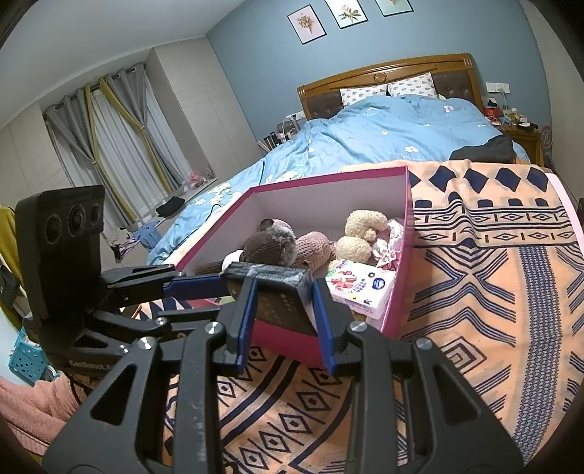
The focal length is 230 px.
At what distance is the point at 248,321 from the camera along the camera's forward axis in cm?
8.5

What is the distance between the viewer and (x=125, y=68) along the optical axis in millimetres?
1638

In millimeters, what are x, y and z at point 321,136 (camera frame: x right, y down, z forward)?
(235, -569, 1284)

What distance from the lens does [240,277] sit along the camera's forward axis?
0.131 metres

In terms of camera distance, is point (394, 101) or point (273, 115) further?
point (273, 115)

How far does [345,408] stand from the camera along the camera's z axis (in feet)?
0.522

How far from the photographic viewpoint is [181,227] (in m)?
1.056

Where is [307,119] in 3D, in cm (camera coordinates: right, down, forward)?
(25.8, -115.4, 216.4)

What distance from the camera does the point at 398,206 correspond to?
0.942 feet

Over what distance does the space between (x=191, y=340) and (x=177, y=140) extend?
2.865 metres

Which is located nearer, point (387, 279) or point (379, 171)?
point (387, 279)

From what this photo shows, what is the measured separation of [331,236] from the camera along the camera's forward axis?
37.3 centimetres

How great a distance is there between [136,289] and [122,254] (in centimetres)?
206.9

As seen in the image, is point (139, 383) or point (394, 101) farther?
point (394, 101)

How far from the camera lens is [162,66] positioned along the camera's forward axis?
1.724 meters

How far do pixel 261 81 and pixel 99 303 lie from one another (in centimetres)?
274.1

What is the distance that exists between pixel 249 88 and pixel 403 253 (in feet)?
9.304

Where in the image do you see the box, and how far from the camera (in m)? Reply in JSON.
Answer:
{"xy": [329, 182], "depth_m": 0.331}
